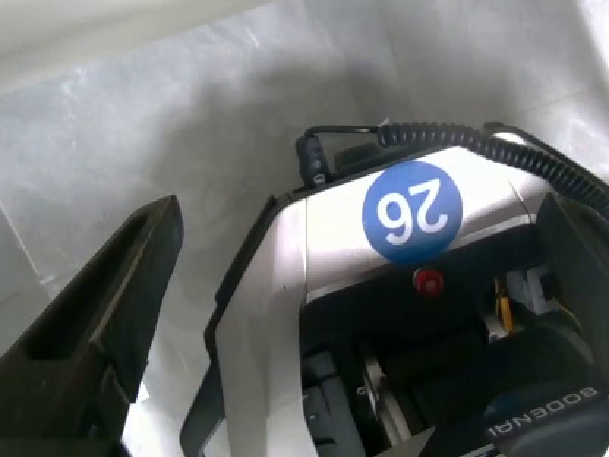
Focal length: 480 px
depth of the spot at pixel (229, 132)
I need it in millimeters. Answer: 630 mm.
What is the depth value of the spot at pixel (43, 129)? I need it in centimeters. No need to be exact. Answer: 60 cm.
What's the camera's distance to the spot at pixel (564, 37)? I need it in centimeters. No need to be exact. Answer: 64 cm.
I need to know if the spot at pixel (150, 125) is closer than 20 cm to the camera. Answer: No.
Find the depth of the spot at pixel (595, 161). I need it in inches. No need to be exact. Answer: 28 in.
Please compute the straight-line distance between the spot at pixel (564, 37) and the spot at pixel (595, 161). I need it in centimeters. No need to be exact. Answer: 19 cm.
